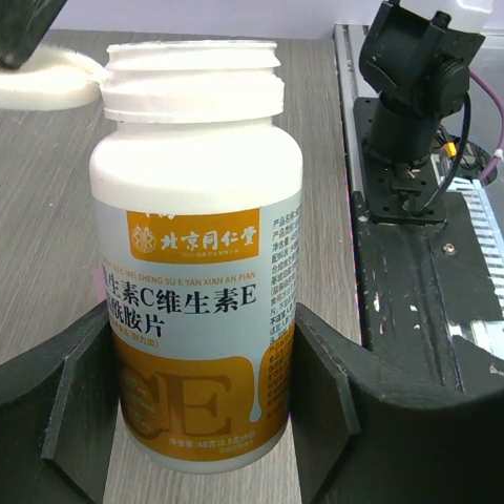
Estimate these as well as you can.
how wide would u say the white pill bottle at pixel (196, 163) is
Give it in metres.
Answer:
The width across the white pill bottle at pixel (196, 163) works out to 0.043 metres.
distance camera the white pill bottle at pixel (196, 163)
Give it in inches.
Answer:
The depth of the white pill bottle at pixel (196, 163) is 3.4 inches.
